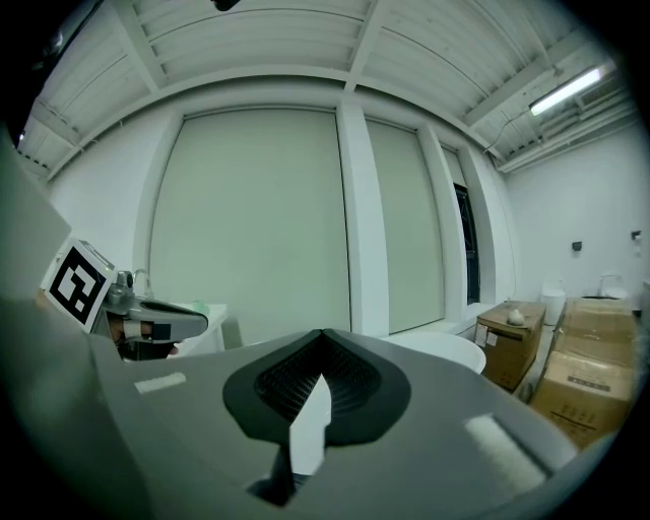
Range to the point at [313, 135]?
114.0 cm
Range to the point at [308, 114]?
115.4 cm
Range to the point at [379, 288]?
94.6 cm
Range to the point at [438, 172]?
122.5 cm
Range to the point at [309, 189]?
108.4 cm
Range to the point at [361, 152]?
102.9 cm
